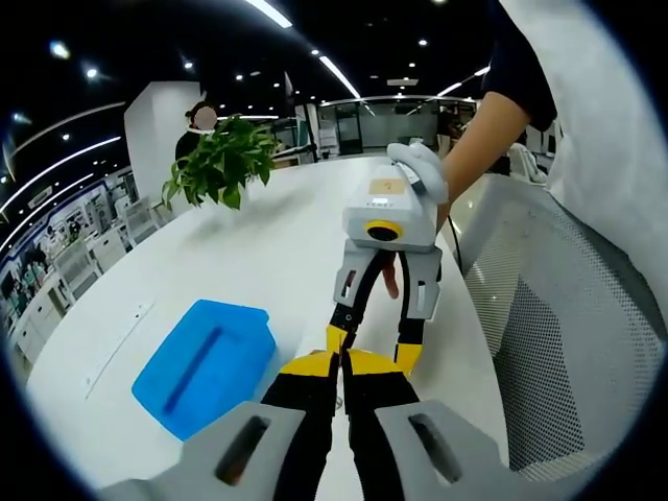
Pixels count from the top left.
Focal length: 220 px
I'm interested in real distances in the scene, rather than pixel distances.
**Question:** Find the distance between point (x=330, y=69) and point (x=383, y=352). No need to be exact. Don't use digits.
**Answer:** One hundred ninety-eight inches.

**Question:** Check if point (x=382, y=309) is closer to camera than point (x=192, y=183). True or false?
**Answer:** True.

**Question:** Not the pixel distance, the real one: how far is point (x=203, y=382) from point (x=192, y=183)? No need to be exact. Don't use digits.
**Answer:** Twenty-one inches.

